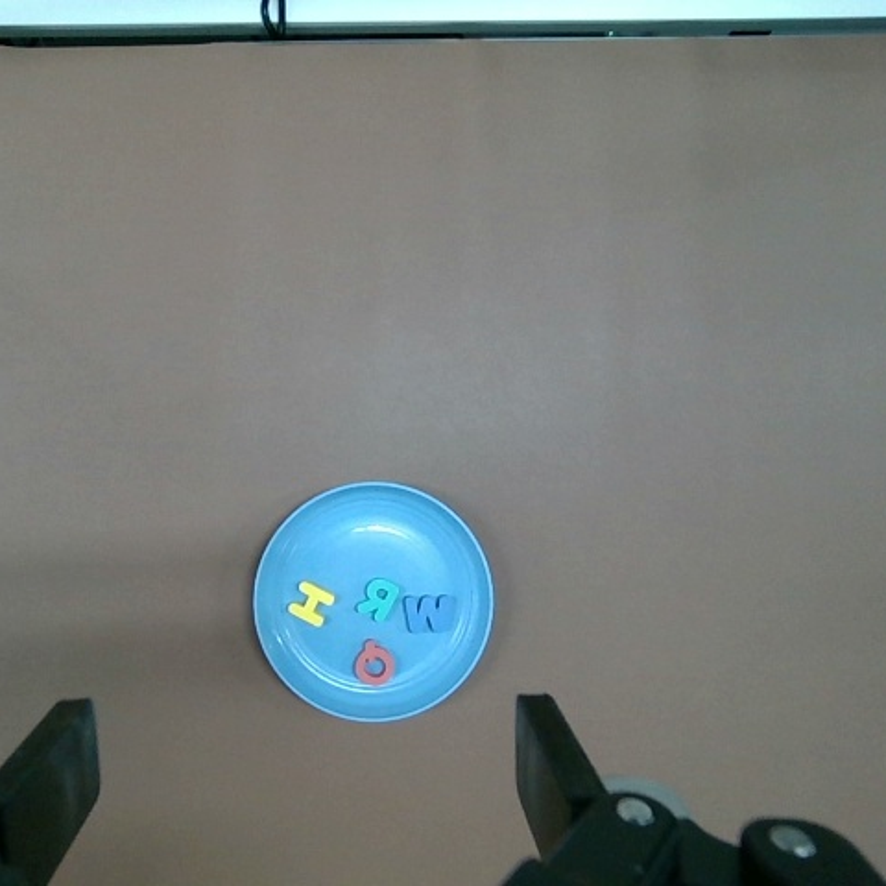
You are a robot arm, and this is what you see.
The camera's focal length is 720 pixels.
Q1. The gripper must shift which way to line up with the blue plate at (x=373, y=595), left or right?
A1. Right!

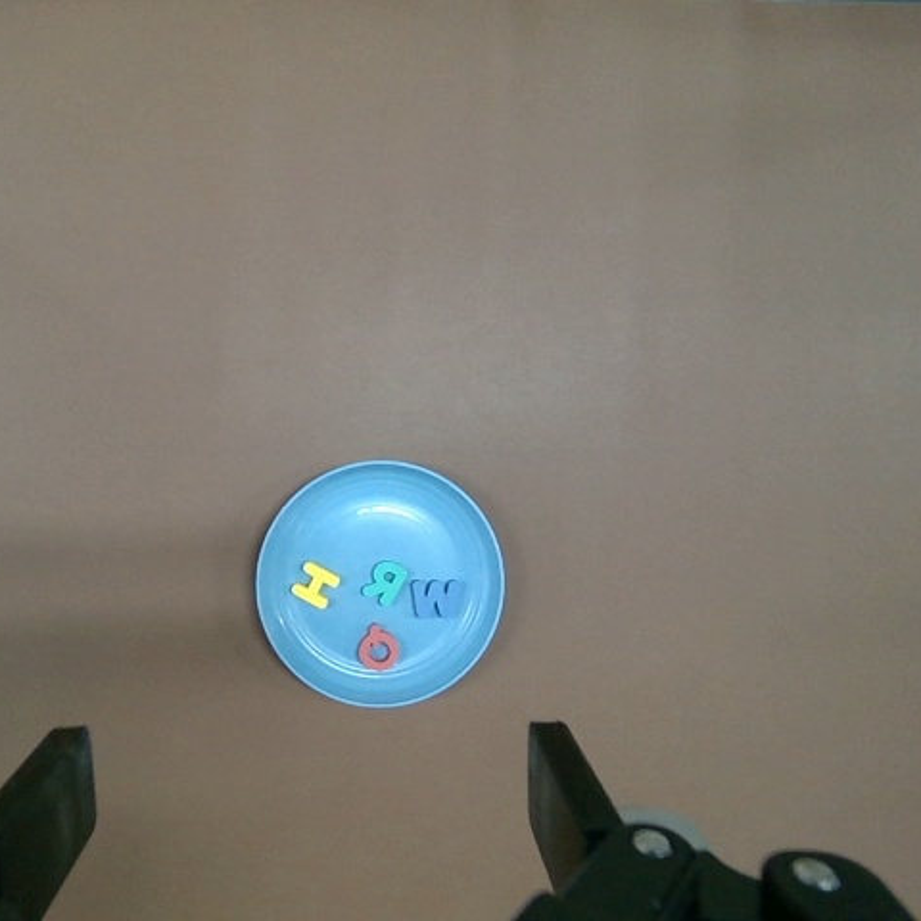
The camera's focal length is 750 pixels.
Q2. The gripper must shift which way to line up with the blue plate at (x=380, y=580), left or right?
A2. Right!

